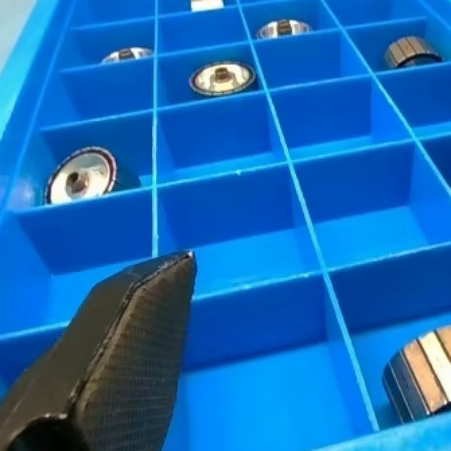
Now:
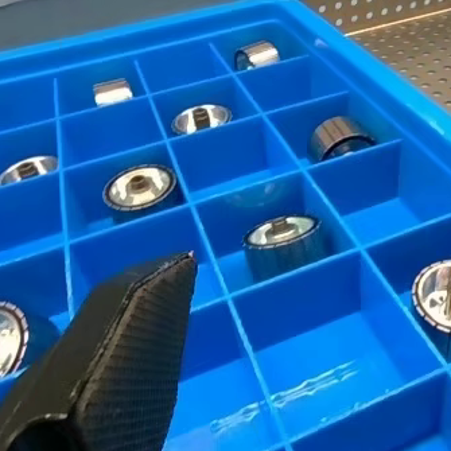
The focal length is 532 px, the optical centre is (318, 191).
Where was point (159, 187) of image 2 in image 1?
[239, 82]
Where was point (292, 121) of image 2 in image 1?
[369, 37]
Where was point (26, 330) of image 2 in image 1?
[115, 170]
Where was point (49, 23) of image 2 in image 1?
out of view
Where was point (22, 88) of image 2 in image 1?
out of view
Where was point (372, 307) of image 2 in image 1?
[420, 196]
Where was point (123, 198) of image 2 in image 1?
[207, 87]
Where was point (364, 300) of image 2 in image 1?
[413, 192]
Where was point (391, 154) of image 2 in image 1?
out of view
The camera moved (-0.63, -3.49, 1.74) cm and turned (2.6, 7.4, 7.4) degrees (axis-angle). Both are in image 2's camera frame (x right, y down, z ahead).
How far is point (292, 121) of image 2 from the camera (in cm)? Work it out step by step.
In image 1: (369, 37)
Lens distortion: small
With the camera's turn undone = (369, 37) rotated by (-2.6, -7.4, -7.4) degrees = (282, 62)
Parallax in y = 62 − 121 = -59 px
Pixels from centre = 62 − 191 = -129 px
Depth = (focal length × move down − pixels from centre × move ahead) ÷ parallax = (532 × (-3.49) − (-129) × 1.74) ÷ (-59) = (-1856.68 − (-224.46)) ÷ (-59) = -1632.22 ÷ (-59) = 27.7 cm
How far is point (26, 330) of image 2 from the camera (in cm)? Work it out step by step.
In image 1: (115, 170)
Lens distortion: small
With the camera's turn undone = (115, 170) rotated by (-2.6, -7.4, -7.4) degrees = (32, 226)
Parallax in y = 226 − 330 = -104 px
Pixels from centre = 226 − 191 = 35 px
Depth = (focal length × move down − pixels from centre × move ahead) ÷ parallax = (532 × (-3.49) − 35 × 1.74) ÷ (-104) = (-1856.68 − 60.9) ÷ (-104) = -1917.58 ÷ (-104) = 18.4 cm
